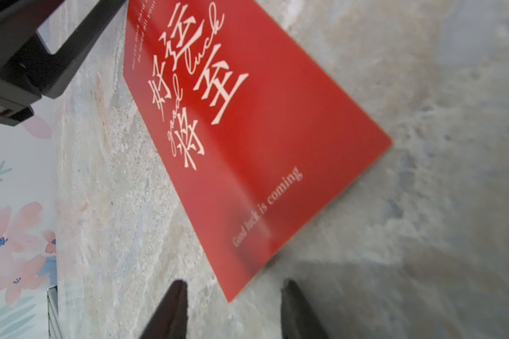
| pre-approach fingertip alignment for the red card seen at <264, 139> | right 0.01 metres, up 0.04 metres |
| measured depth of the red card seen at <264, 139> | 0.10 metres |
